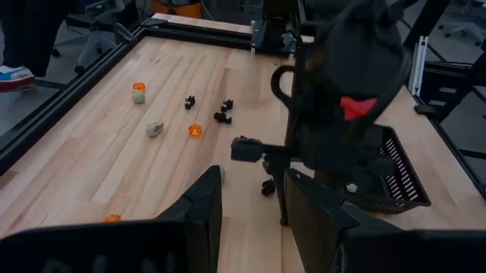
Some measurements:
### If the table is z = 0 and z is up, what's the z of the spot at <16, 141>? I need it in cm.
Its height is 1.6 cm.

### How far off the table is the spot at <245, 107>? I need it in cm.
It's 0.0 cm up.

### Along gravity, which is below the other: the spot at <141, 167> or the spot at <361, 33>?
It's the spot at <141, 167>.

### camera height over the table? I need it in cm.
It's 30.1 cm up.

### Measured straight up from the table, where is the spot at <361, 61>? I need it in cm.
It's 22.2 cm up.

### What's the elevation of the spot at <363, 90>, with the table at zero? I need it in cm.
Its height is 20.6 cm.

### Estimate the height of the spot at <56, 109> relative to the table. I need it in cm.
Its height is 1.7 cm.

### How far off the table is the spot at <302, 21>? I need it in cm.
It's 22.4 cm up.

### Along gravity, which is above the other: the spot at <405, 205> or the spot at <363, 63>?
It's the spot at <363, 63>.

